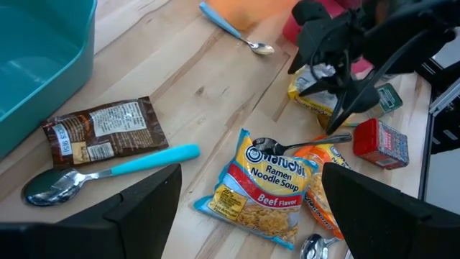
From the camera's view, which side of the beef ramen packet at column 254, row 201 should I push, right or left, to slide it toward the brown packet at column 111, row 130? Answer: right
In standard pixel coordinates, does the brown packet at column 111, row 130 have a smaller x-coordinate than the beef ramen packet at column 254, row 201? Answer: yes
